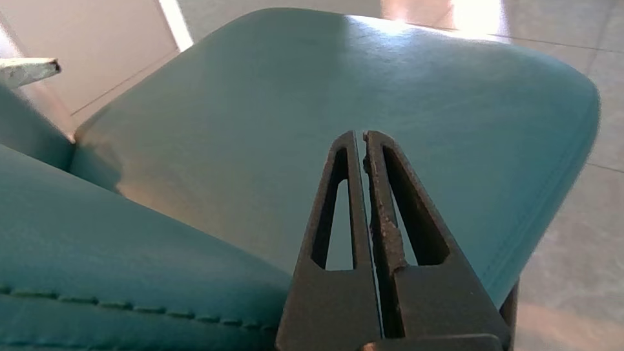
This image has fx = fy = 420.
camera depth of point (559,5) (m): 1.60
point (152,22) depth estimate (m): 1.67
point (97,52) depth estimate (m): 1.56
